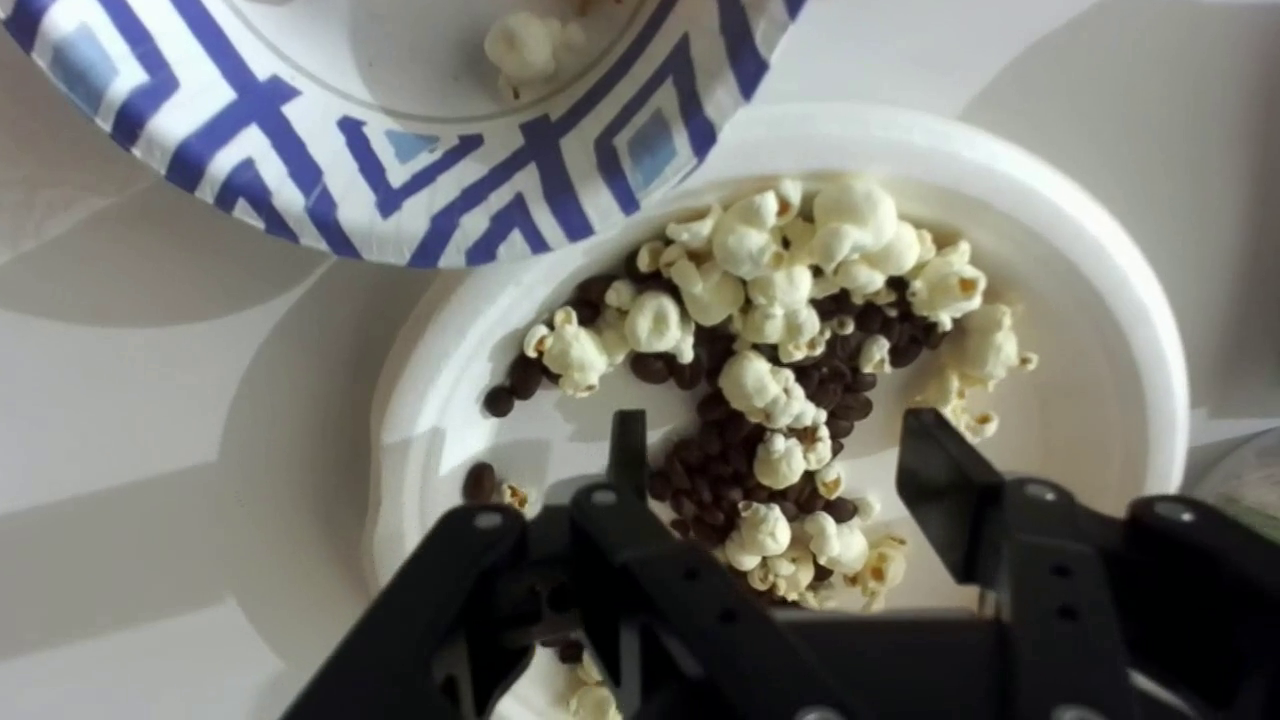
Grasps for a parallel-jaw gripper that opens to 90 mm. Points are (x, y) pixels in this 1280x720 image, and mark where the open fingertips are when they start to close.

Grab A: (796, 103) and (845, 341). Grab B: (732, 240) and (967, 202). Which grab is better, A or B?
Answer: A

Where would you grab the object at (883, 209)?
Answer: [[822, 87], [874, 338]]

